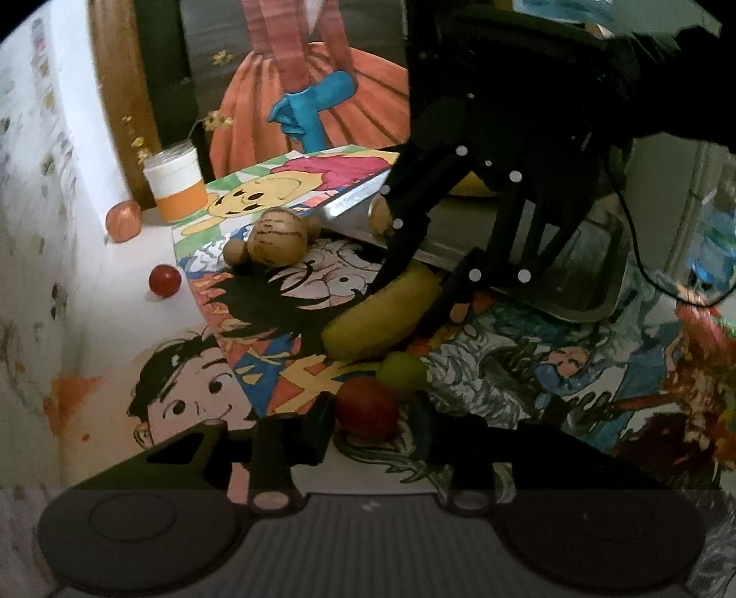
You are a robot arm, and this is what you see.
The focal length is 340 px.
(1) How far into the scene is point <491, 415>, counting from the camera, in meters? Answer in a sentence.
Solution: The range from the camera to point <491, 415> is 0.161 meters.
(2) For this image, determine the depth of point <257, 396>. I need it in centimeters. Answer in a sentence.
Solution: The z-distance from the camera to point <257, 396> is 18.4 centimeters.
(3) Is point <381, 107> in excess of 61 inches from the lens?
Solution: No
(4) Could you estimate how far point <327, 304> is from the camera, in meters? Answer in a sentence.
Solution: The camera sees point <327, 304> at a depth of 0.245 meters.
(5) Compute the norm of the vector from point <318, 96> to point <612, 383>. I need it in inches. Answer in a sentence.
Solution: The segment joining point <318, 96> and point <612, 383> has a length of 34.2 inches.
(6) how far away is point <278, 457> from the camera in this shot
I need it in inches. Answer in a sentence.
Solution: Relative to the camera, point <278, 457> sits at a depth of 3.0 inches.
